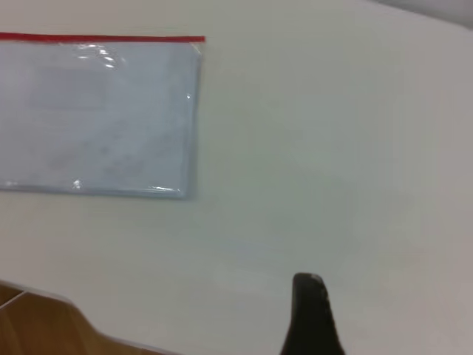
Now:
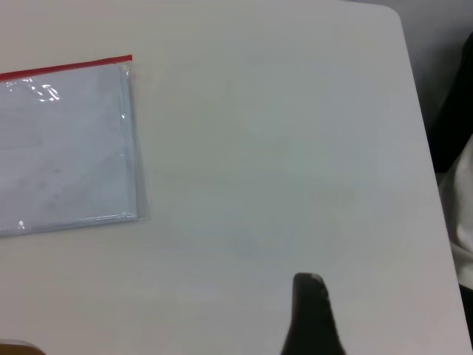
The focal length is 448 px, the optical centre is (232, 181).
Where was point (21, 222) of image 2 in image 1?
[77, 182]
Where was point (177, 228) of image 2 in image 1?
[223, 213]
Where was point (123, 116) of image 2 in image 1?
[188, 96]
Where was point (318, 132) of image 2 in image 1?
[378, 142]
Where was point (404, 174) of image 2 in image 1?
[460, 200]
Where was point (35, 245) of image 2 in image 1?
[88, 205]
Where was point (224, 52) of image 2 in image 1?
[295, 47]
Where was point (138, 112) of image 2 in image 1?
[202, 93]
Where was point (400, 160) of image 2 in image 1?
[458, 185]
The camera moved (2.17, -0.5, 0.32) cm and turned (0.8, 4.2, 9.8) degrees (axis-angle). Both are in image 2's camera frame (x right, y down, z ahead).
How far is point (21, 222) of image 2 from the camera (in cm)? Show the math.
Same point in image 1: (77, 182)
Lens distortion: small
Without the rotation = (77, 182) rotated by (-0.8, -4.2, -9.8) degrees = (42, 218)
Parallax in x = 42 - 21 = 21 px
Pixels from centre = 42 - 232 = -190 px
Depth = (focal length * move right - pixels from centre * move ahead) / parallax = (448 * 2.17 - (-190) * 0.32) / 21 = (972.16 - (-60.8)) / 21 = 1032.96 / 21 = 49.2 cm
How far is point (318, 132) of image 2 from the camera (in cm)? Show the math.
Same point in image 1: (378, 142)
Lens distortion: small
Without the rotation = (378, 142) rotated by (-0.8, -4.2, -9.8) degrees = (334, 128)
Parallax in x = 334 - 318 = 16 px
Pixels from centre = 334 - 232 = 102 px
Depth = (focal length * move right - pixels from centre * move ahead) / parallax = (448 * 2.17 - 102 * 0.32) / 16 = (972.16 - 32.64) / 16 = 939.52 / 16 = 58.7 cm
